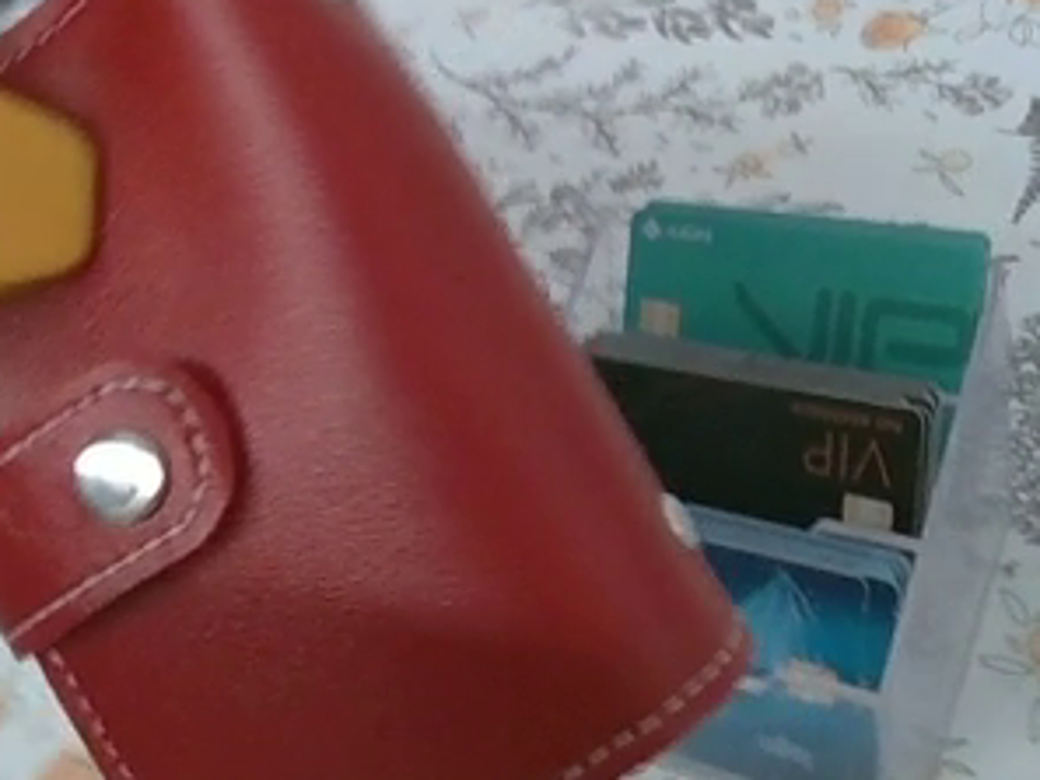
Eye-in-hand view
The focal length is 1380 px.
Question: From the camera's own point of view, is the teal card at column 807, row 288 toward its right or left?
Answer: right

Question: Would a gripper entering from the right border of the photo reach the wallet sooner than one entering from the left border?
Answer: no

Question: If the robot grabbed the wallet when it meant to grab the teal card at column 807, row 288, did it err to the right or left?
Answer: left

Question: Which of the wallet or the teal card at column 807, row 288 would a ball rolled straight from the camera at constant speed take longer to hit, if aimed at each in turn?
Answer: the teal card

